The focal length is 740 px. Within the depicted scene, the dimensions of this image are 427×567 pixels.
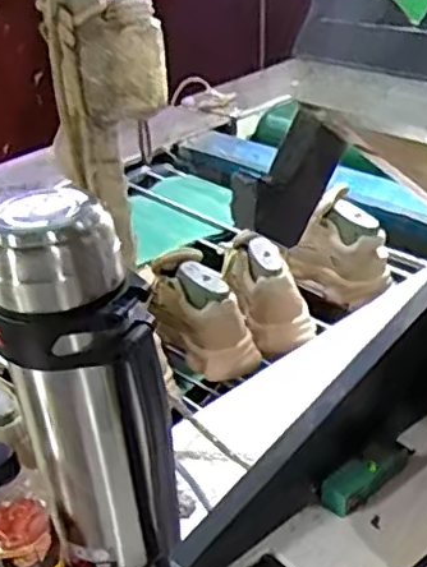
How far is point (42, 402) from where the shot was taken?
599mm

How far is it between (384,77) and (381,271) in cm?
84.5

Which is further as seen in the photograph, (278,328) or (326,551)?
(278,328)

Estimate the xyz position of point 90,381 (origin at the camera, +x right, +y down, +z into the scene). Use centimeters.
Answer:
(-9.9, 7.8, 58.0)

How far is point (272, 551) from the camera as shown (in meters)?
0.575

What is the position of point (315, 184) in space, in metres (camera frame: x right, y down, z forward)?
(0.057, -0.055, 0.427)

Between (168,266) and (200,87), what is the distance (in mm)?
964

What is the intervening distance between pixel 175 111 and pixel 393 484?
4.179 ft

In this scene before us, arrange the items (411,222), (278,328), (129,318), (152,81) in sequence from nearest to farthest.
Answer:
(129,318), (152,81), (278,328), (411,222)

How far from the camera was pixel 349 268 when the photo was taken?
1170 mm

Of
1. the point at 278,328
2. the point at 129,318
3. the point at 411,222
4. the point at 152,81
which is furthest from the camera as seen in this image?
the point at 411,222

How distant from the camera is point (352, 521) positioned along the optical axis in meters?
0.594

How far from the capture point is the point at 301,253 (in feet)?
4.002

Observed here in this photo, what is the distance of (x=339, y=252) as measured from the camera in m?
1.188

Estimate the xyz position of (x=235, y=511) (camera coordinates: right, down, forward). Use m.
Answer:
(0.017, 0.174, 0.549)

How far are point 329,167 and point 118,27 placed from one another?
26.7cm

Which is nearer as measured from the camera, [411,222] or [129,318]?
[129,318]

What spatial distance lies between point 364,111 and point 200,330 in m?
0.668

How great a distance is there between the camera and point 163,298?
42.83 inches

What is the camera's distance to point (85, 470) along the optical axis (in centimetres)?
63.9

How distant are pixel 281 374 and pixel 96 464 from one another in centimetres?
41.8

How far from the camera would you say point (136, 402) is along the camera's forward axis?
1.960 feet

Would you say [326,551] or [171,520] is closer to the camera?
[326,551]
